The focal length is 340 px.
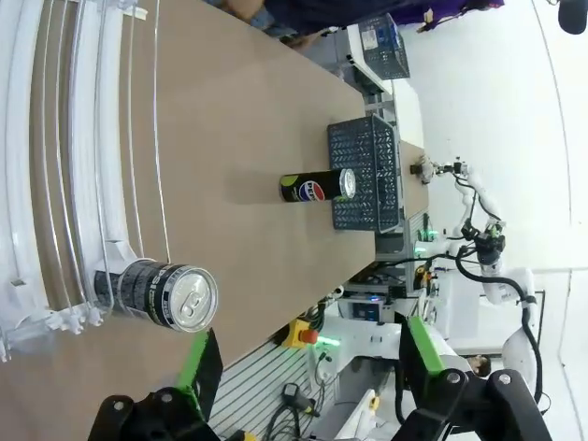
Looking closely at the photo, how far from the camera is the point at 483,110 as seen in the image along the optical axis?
12.687ft

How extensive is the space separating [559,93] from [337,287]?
4619 millimetres

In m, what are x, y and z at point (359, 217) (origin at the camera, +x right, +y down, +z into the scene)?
(0.166, -0.009, 0.846)

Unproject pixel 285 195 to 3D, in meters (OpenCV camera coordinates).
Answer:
(-0.017, -0.050, 0.675)

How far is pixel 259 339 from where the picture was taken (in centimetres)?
58.3

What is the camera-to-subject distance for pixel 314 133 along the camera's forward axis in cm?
80.5

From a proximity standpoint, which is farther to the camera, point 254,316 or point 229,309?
point 254,316

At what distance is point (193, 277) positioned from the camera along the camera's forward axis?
0.887 feet

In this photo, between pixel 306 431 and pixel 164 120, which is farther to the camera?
pixel 306 431

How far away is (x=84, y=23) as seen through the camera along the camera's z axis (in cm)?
29.6

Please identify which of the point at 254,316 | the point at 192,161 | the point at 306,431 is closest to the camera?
the point at 192,161

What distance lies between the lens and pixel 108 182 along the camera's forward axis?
1.128ft

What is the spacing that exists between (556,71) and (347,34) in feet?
13.841

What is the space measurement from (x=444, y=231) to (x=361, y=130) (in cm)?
360.9

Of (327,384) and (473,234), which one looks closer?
(473,234)

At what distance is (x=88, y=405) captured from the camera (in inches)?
11.54

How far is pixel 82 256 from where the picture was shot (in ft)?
1.020

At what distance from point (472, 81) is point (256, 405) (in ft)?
15.399

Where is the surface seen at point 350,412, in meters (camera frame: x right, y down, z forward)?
(0.233, 0.801, 1.243)

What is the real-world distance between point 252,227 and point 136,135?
0.266 meters

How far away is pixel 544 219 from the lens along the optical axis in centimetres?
345.2

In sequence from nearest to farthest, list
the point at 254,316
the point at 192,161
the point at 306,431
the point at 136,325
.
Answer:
the point at 136,325 → the point at 192,161 → the point at 254,316 → the point at 306,431

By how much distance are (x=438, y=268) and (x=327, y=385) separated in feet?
7.821
